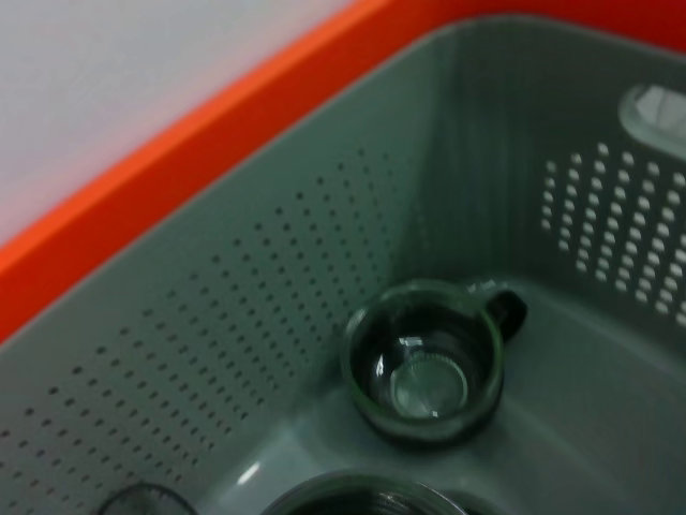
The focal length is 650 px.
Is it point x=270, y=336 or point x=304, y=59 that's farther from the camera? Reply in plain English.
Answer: Point x=270, y=336 is further away.
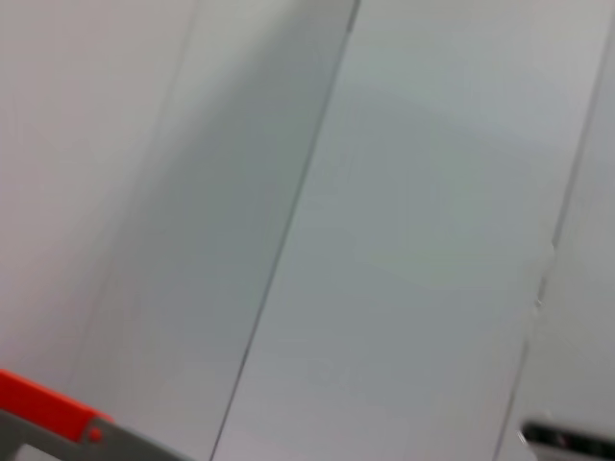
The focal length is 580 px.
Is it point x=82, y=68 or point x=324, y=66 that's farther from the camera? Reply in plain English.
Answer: Point x=324, y=66 is further away.
